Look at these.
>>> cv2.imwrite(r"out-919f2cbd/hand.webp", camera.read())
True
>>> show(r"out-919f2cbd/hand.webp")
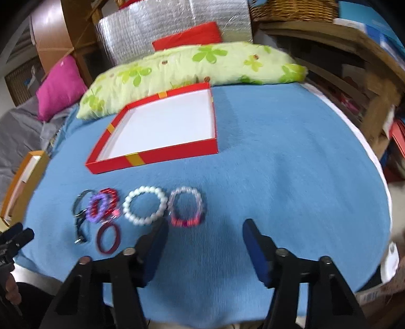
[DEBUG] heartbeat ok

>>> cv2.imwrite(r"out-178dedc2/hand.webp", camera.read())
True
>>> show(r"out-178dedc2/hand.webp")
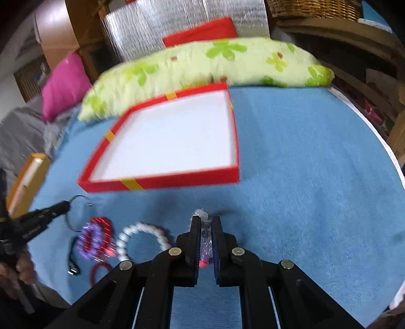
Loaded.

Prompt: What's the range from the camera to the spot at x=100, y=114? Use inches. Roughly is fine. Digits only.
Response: 17

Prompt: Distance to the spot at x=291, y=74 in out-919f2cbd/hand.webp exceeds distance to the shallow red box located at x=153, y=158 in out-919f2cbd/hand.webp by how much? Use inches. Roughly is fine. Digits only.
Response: 6

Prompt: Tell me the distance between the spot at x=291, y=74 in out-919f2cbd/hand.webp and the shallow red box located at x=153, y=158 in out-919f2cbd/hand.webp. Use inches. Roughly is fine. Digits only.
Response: 19

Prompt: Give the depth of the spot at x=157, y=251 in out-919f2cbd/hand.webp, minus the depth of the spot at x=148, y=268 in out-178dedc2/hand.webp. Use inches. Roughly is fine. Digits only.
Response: 1

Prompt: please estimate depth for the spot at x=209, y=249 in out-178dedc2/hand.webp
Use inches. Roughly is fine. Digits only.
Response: 4

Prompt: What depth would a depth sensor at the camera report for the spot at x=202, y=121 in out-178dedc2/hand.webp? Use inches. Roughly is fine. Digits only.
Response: 11

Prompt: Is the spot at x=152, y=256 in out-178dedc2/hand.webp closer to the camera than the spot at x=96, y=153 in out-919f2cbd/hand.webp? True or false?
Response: true

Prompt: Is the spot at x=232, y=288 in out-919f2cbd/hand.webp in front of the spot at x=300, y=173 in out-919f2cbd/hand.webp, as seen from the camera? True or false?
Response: true

